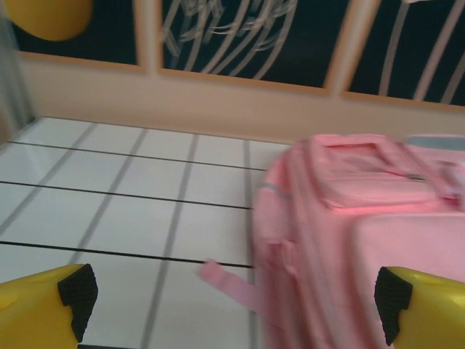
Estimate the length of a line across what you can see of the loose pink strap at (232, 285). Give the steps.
Real size ~ 8.8 cm
Opposite edges: (202, 266), (270, 309)
Apparent size = sqrt((270 - 202)**2 + (309 - 266)**2) = 80 px
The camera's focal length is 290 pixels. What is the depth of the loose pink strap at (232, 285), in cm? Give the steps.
Distance from the camera = focal length * real size / apparent size = 290 * 8.8 / 80 = 31.9 cm
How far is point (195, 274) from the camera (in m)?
0.320
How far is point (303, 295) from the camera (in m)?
0.239
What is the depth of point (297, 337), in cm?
24.7
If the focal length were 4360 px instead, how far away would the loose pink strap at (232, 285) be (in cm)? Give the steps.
Distance from the camera = focal length * real size / apparent size = 4360 * 8.8 / 80 = 479.6 cm
